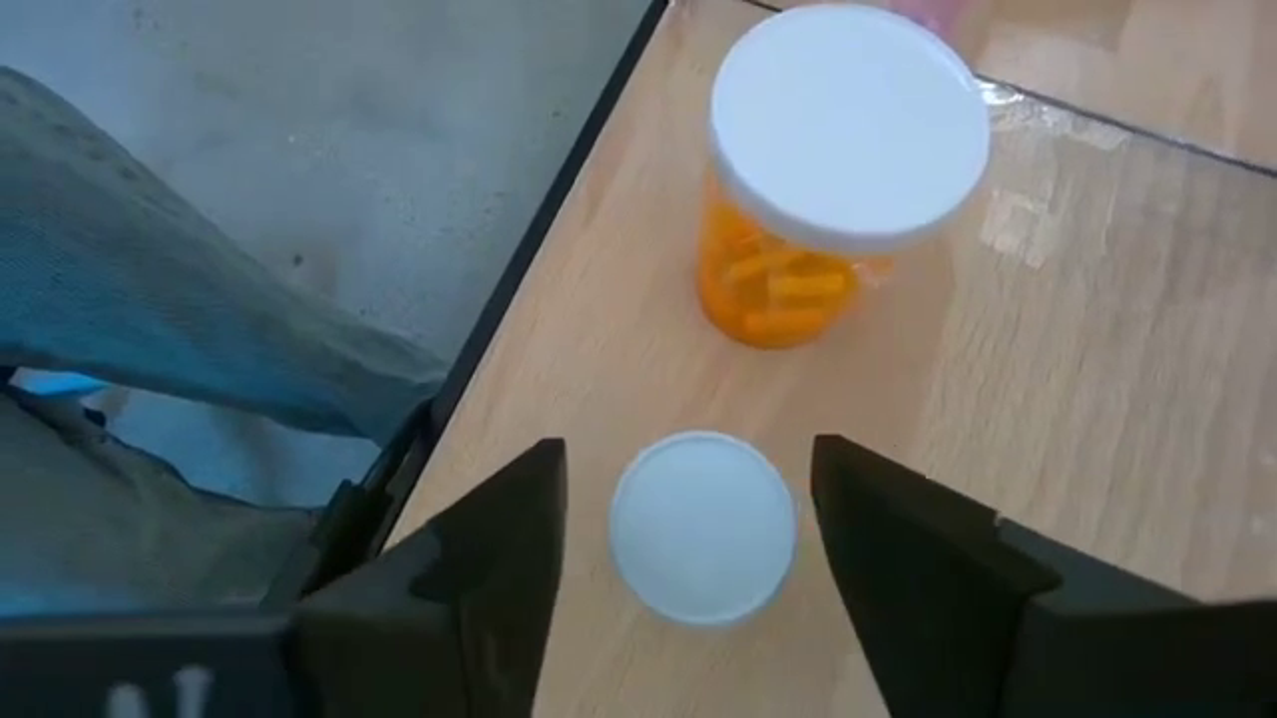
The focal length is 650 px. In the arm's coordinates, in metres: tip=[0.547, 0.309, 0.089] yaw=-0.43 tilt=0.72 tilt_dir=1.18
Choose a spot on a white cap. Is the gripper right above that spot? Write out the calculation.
White cap: pixel (849, 112)
Going straight down, the gripper lands at: (701, 466)
Gap right in the image ≈ 0.023 m
Gap up in the image ≈ 0.052 m
Image right, in the arm's axes = (cos(yaw), sin(yaw)) = (cos(-0.43), sin(-0.43)) = (0.909, -0.417)
Image up, in the arm's axes = (-sin(yaw), cos(yaw)) = (0.417, 0.909)
Move = gap right × image right + gap up × image up = 0.023 × (0.909, -0.417) + 0.052 × (0.417, 0.909) = (0.043, 0.038) m
New position = tip + move = (0.547, 0.309) + (0.043, 0.038) = (0.590, 0.347) m
Length of the move = √(0.043² + 0.038²) = 0.057 m
Lined up (within 0.02 m)? 0.057 ≥ 0.02, so no
